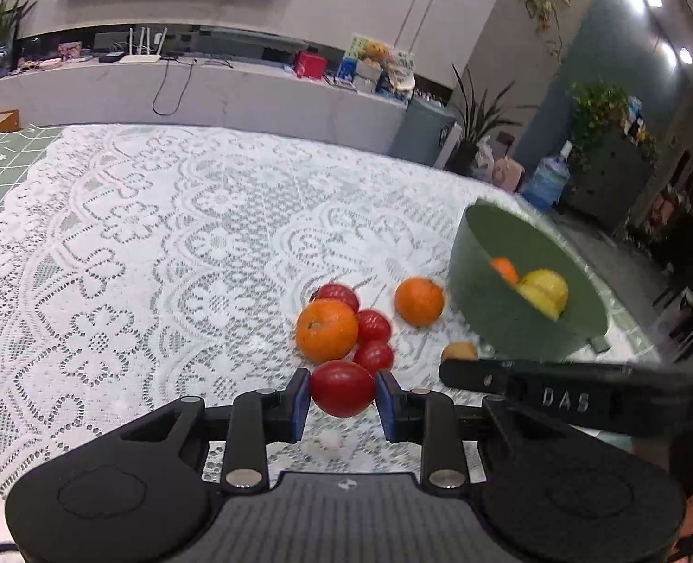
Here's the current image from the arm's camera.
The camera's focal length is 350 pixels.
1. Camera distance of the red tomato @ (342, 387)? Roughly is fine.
138 millimeters
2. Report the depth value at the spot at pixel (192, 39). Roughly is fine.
1344 millimeters
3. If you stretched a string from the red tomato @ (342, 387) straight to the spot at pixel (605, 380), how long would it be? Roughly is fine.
103 millimeters
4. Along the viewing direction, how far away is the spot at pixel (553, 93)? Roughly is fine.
1978 millimeters
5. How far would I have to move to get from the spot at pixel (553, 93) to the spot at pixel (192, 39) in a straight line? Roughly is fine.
2436 millimeters
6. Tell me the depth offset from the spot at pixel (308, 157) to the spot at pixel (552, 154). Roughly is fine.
1849 millimeters
